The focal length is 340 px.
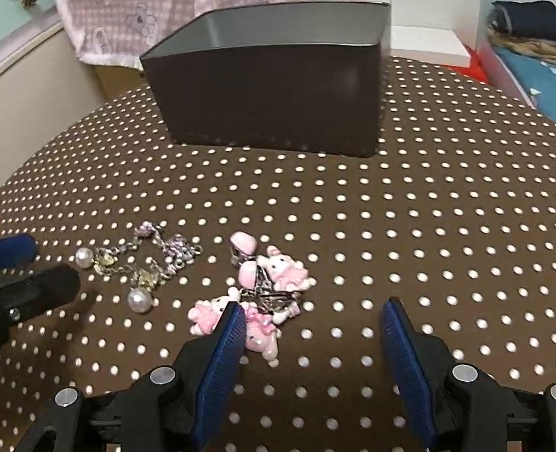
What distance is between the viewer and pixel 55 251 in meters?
0.185

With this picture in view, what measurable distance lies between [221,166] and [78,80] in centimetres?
88.6

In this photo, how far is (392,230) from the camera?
0.154m

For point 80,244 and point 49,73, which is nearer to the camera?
point 80,244

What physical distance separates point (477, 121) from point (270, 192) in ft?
0.505

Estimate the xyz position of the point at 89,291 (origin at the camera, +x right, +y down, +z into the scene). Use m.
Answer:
(-0.102, 0.035, 0.161)

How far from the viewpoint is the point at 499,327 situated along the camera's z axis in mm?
113

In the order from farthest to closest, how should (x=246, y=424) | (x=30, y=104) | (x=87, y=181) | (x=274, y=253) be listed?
(x=30, y=104)
(x=87, y=181)
(x=274, y=253)
(x=246, y=424)

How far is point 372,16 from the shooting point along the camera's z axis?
19.8 centimetres

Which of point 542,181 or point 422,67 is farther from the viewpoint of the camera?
point 422,67

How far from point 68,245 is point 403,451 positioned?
0.210m

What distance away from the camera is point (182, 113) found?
0.206 meters

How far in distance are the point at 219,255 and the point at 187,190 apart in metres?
0.055

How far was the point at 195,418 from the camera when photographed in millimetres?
67

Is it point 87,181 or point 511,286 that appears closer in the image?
point 511,286

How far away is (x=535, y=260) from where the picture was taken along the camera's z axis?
0.127 metres

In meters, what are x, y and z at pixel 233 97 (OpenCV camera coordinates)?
(-0.027, -0.073, 0.185)

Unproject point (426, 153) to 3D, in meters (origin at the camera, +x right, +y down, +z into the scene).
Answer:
(0.087, -0.043, 0.184)

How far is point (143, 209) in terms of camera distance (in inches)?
7.61

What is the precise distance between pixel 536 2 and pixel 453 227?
1.400 m

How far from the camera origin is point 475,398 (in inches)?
2.35

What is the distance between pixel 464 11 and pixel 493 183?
1.391 meters

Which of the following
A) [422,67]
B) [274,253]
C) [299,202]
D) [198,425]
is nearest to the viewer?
[198,425]
